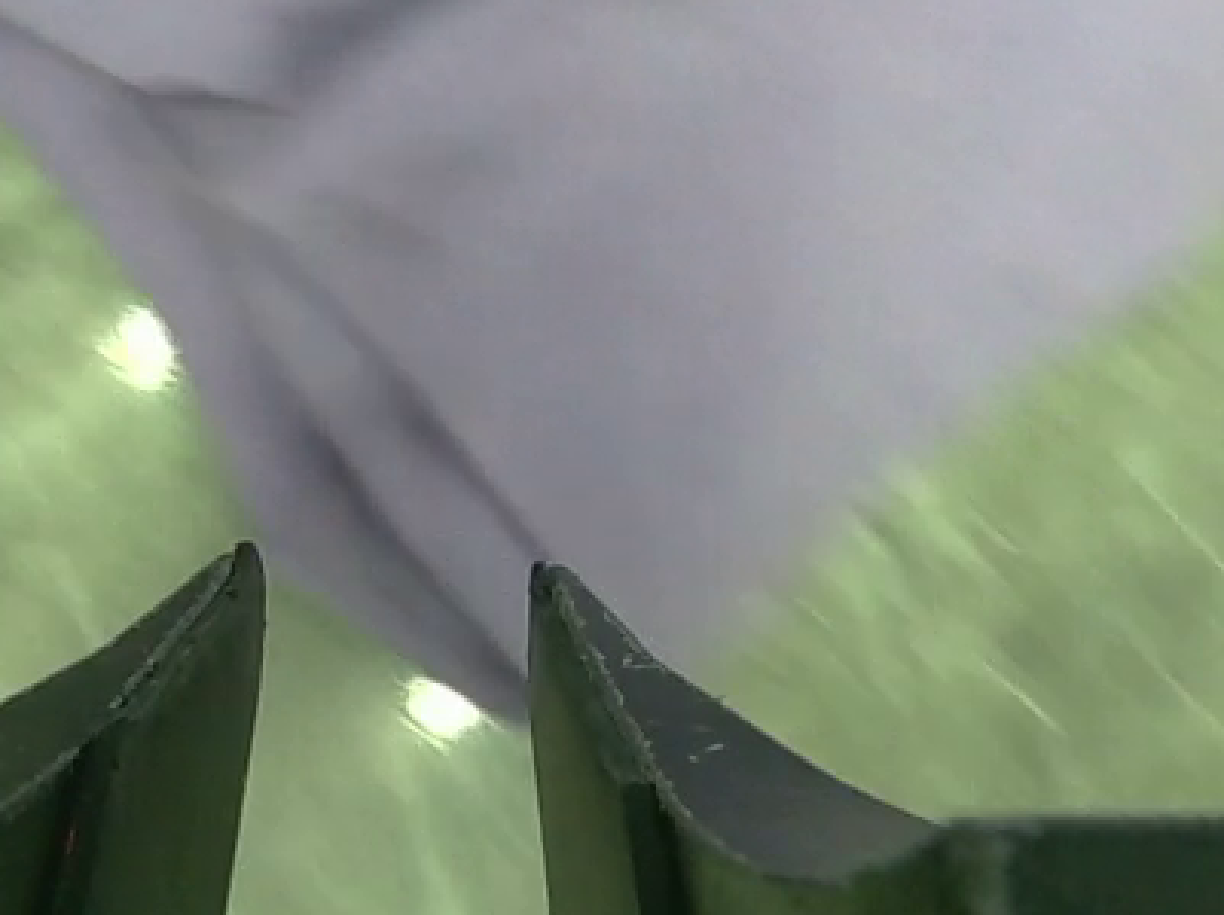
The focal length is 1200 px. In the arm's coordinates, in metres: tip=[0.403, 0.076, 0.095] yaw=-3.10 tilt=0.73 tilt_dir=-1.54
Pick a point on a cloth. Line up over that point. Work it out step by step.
Cloth: at (599, 120)
Spot straight below the gripper: (408, 479)
Gap right in the picture ≈ 0.035 m
Gap up in the picture ≈ 0.067 m
Picture right, in the arm's axes = (cos(yaw), sin(yaw)) = (cos(-3.10), sin(-3.10)) = (-0.999, -0.042)
Picture up, in the arm's axes = (-sin(yaw), cos(yaw)) = (0.042, -0.999)
Move = gap right * picture right + gap up * picture up = 0.035 * (-0.999, -0.042) + 0.067 * (0.042, -0.999) = (-0.032, -0.068) m
New position = tip + move = (0.403, 0.076) + (-0.032, -0.068) = (0.371, 0.008) m
Length of the move = sqrt((-0.032)^2 + (-0.068)^2) = 0.075 m
Lined up already (within 0.02 m)? 0.075 >= 0.02, so no
